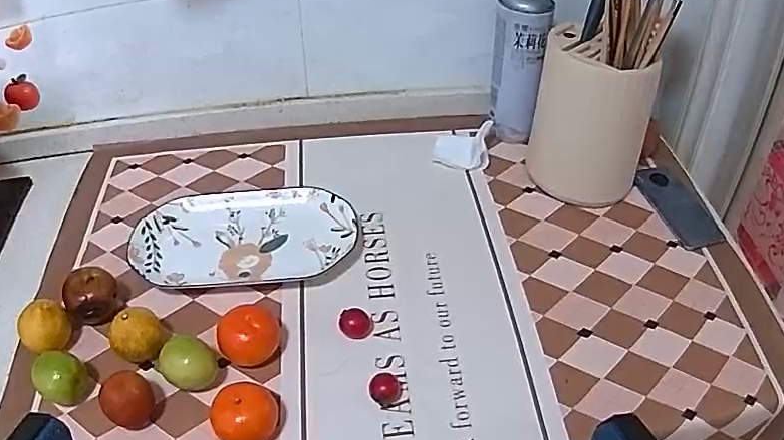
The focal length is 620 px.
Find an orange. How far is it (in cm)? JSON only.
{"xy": [243, 417], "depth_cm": 55.0}
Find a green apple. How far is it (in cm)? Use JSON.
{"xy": [187, 363], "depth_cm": 59.4}
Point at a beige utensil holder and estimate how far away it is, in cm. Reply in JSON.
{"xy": [588, 127], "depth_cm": 70.3}
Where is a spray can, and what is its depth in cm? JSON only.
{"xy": [522, 10], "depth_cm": 75.5}
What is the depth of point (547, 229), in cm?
75.5
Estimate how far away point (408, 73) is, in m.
0.91
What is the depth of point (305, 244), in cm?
74.9
